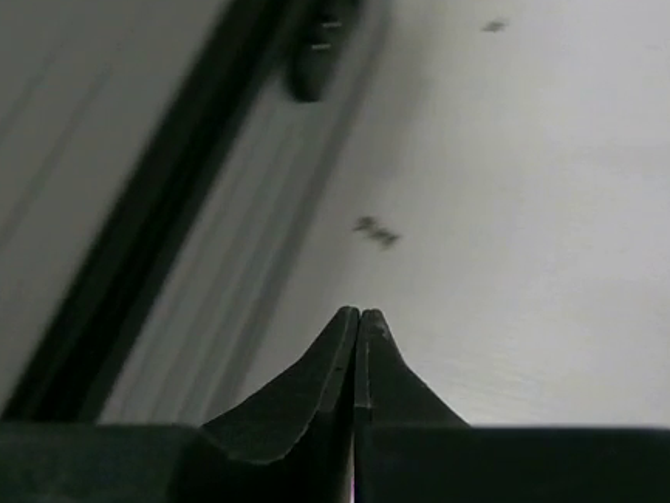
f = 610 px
The point at [663, 409] — depth (centimetres)?
26.0 centimetres.
Quick one: depth of the point at [503, 8] (centimetres)?
40.9 centimetres.
What distance is the point at [495, 325] from the camera at (centimetres)?
30.8 centimetres.
Depth estimate for the point at [246, 126], please. (in centimetres)
30.9 centimetres.
distance from camera to the point at [20, 68] (centimetres)?
21.7 centimetres.
